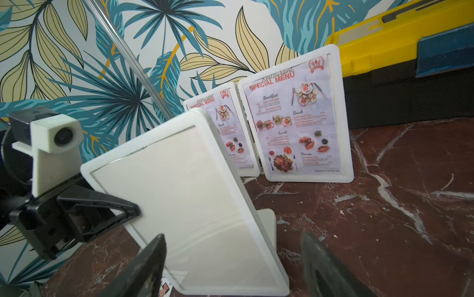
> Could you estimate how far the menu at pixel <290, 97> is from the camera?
About 28.8 centimetres.
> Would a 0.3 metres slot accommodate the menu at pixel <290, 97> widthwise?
Yes.
